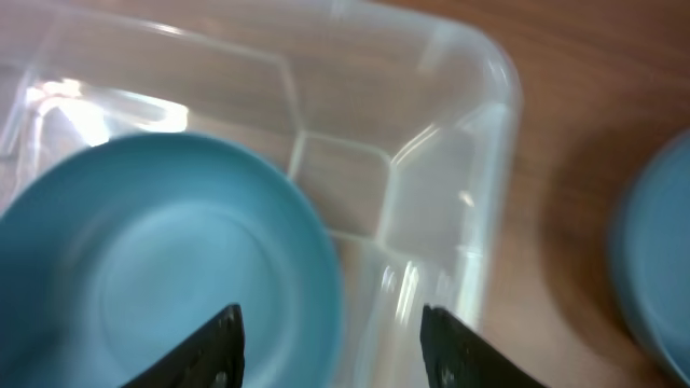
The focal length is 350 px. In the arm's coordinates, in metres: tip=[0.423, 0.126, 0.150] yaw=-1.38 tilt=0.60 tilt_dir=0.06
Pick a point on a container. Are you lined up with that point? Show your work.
Container: pixel (362, 89)
Spot straight below the gripper: (326, 284)
Offset right in the image ≈ 0.029 m
Offset up in the image ≈ 0.143 m
Image right, in the arm's axes = (cos(yaw), sin(yaw)) = (cos(-1.38), sin(-1.38)) = (0.190, -0.982)
Image up, in the arm's axes = (-sin(yaw), cos(yaw)) = (0.982, 0.190)
Move = offset right × image right + offset up × image up = 0.029 × (0.190, -0.982) + 0.143 × (0.982, 0.190) = (0.146, -0.001) m
Target = tip + move = (0.423, 0.126) + (0.146, -0.001) = (0.569, 0.125) m
Distance to move = √(0.146² + (-0.001)²) = 0.146 m
Lined up (within 0.02 m)? 0.146 ≥ 0.02, so no
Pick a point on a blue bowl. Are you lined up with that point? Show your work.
Blue bowl: pixel (164, 230)
Spot straight below the gripper: (326, 284)
Offset right in the image ≈ -0.105 m
Offset up in the image ≈ 0.031 m
Image right, in the arm's axes = (cos(yaw), sin(yaw)) = (cos(-1.38), sin(-1.38)) = (0.190, -0.982)
Image up, in the arm's axes = (-sin(yaw), cos(yaw)) = (0.982, 0.190)
Move = offset right × image right + offset up × image up = -0.105 × (0.190, -0.982) + 0.031 × (0.982, 0.190) = (0.010, 0.109) m
Target = tip + move = (0.423, 0.126) + (0.010, 0.109) = (0.433, 0.235) m
Distance to move = √(0.010² + 0.109²) = 0.109 m
Lined up (within 0.02 m)? 0.109 ≥ 0.02, so no
